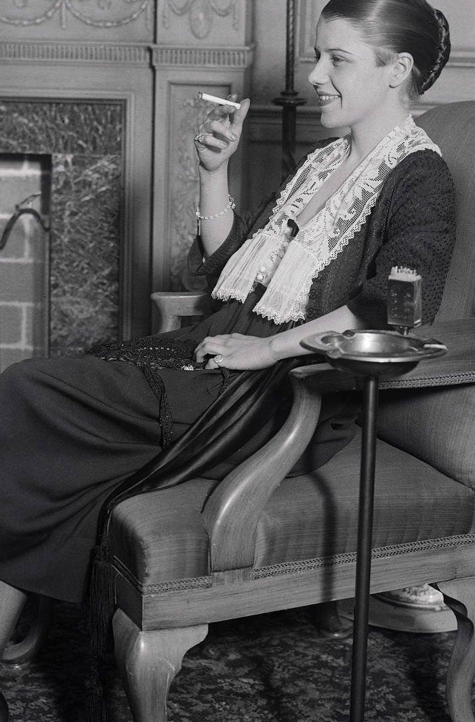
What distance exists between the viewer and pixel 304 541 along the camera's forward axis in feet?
7.16

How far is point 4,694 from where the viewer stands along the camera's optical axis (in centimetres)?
260

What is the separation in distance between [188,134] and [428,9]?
1.09 m

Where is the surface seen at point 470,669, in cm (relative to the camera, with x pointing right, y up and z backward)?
(39, -51, -239)

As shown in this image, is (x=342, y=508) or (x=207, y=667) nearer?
(x=342, y=508)

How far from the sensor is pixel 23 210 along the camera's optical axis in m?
3.43

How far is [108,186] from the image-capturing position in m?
3.46

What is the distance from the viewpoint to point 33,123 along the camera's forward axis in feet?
11.3

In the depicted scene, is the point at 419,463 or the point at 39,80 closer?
the point at 419,463

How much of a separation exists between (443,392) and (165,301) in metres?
0.65

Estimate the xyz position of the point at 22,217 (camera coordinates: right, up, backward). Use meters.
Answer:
(-0.56, 0.38, -3.63)

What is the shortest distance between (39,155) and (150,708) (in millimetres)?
1854

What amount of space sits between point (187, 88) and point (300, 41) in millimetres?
324

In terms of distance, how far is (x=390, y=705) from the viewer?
2.60 metres

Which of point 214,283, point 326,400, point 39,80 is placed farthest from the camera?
point 39,80

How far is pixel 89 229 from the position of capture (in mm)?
3484

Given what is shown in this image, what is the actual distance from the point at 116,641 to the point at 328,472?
0.44m

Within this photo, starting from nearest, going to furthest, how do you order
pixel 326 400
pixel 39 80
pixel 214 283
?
pixel 326 400 → pixel 214 283 → pixel 39 80

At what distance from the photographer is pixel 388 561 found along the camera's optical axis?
228 cm

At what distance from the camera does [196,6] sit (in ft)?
10.8

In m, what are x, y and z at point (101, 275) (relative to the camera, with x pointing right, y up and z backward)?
(-0.34, 0.21, -3.49)

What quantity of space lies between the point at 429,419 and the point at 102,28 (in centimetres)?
147

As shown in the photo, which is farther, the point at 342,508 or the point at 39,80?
the point at 39,80
